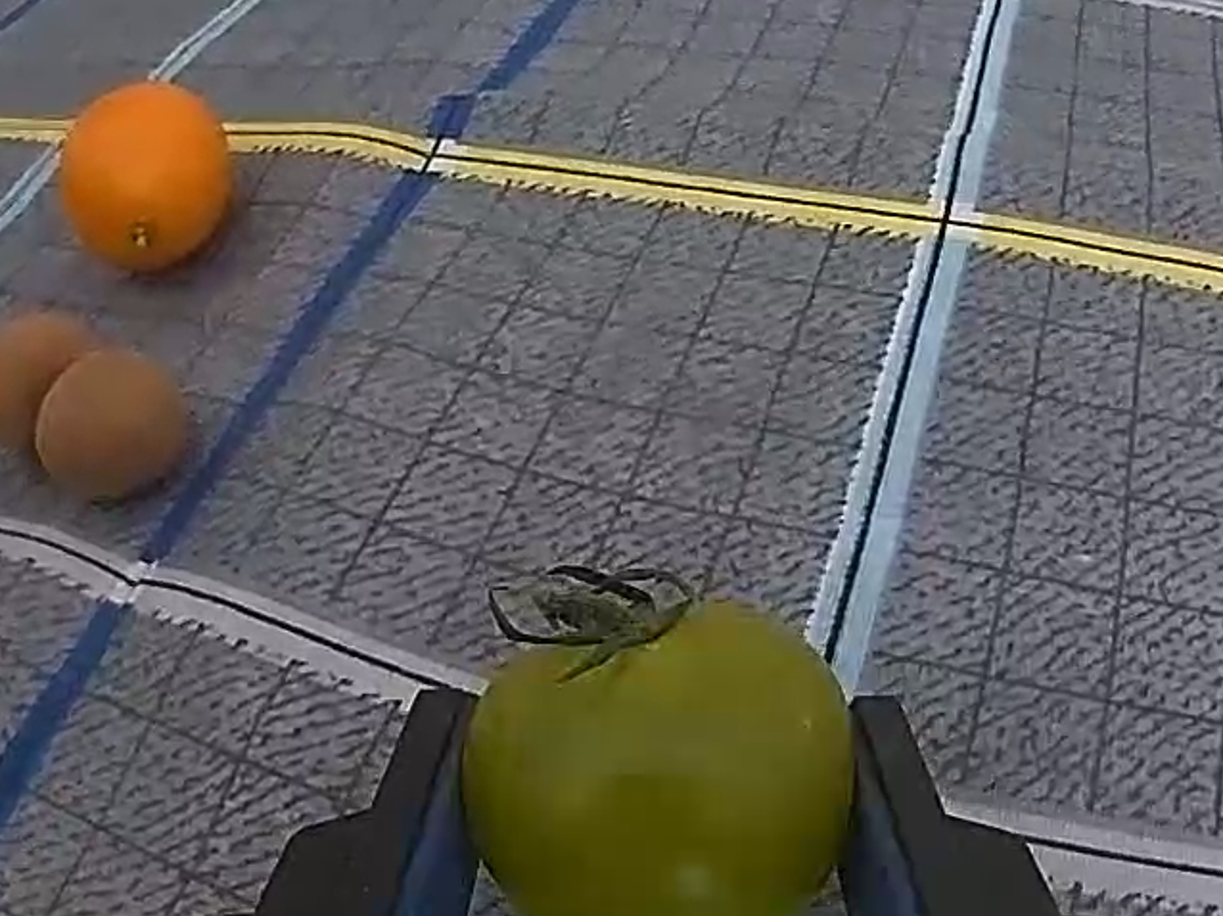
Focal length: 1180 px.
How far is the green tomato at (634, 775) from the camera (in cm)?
10.9
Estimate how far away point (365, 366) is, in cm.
19.6
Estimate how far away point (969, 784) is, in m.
0.134
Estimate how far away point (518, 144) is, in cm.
23.9
